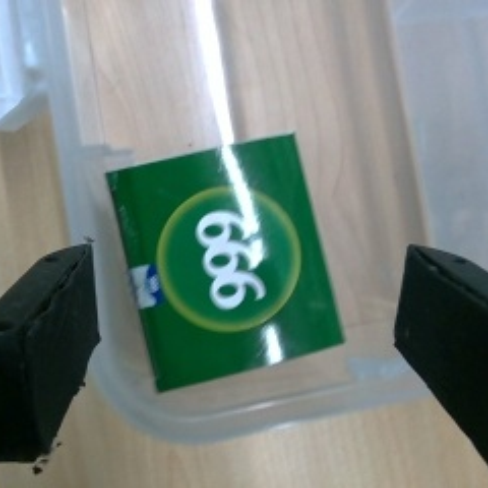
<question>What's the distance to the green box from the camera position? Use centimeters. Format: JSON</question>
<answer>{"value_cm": 16.9}</answer>
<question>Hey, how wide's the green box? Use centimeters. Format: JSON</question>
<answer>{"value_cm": 7.3}</answer>
